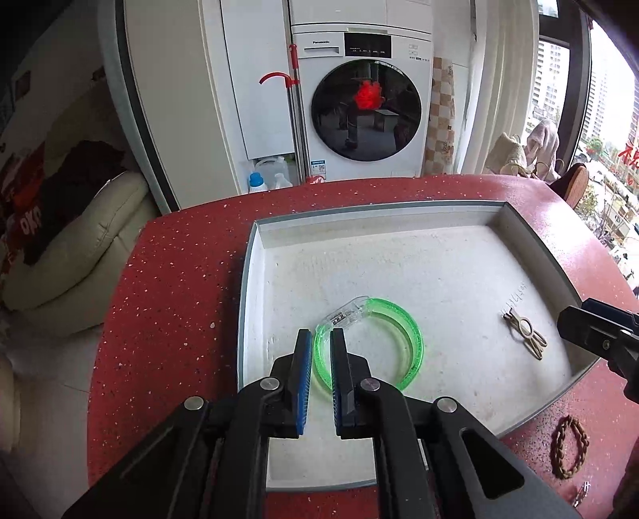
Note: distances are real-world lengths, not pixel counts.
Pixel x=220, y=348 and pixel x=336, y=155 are 1064 mm apart.
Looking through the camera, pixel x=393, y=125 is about 939 mm away.
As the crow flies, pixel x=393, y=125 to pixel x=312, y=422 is 1155 mm.
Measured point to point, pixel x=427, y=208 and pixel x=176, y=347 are 271 mm apart.
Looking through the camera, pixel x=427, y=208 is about 229 mm away.
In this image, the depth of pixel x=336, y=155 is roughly 1044 mm.
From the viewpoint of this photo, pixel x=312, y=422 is 138 mm away.
